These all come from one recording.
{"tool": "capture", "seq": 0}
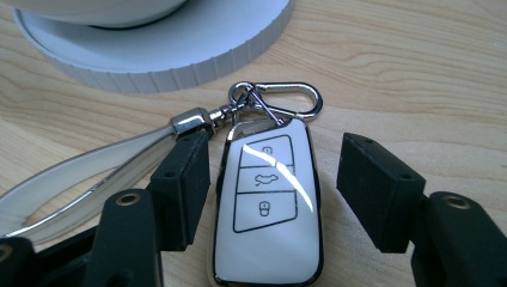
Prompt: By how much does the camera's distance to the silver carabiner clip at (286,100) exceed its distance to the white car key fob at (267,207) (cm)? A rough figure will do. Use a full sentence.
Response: With the white car key fob at (267,207) set to zero depth, the silver carabiner clip at (286,100) sits at 4 centimetres.

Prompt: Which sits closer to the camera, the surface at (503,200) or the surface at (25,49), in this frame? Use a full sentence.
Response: Of the surface at (503,200) and the surface at (25,49), the lower depth value goes to the surface at (503,200).

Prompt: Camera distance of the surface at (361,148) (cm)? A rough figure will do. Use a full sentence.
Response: The estimated depth of the surface at (361,148) from the camera is 8 centimetres.

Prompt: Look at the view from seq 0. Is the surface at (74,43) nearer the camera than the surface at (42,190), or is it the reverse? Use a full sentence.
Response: From the camera's viewpoint, the closer of the surface at (74,43) and the surface at (42,190) is the surface at (42,190).

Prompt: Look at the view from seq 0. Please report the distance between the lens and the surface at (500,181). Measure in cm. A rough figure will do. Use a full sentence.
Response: The surface at (500,181) is at a depth of 11 centimetres.

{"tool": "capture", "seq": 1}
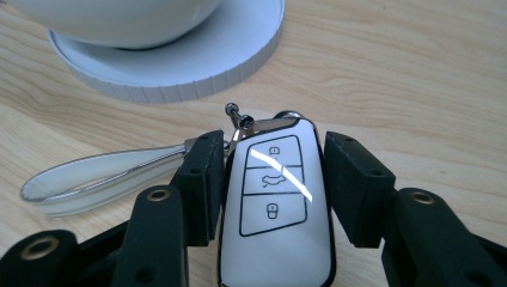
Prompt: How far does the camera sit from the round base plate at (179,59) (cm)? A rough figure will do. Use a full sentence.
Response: The estimated depth of the round base plate at (179,59) from the camera is 16 centimetres.

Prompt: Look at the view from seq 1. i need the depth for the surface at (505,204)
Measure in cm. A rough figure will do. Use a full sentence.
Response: The distance from the camera to the surface at (505,204) comes out to 14 centimetres.

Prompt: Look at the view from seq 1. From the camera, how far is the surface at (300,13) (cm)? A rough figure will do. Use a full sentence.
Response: The distance from the camera to the surface at (300,13) comes out to 21 centimetres.

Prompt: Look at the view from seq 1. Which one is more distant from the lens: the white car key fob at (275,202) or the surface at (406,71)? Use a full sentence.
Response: As for the white car key fob at (275,202) and the surface at (406,71), the farther away is the surface at (406,71).

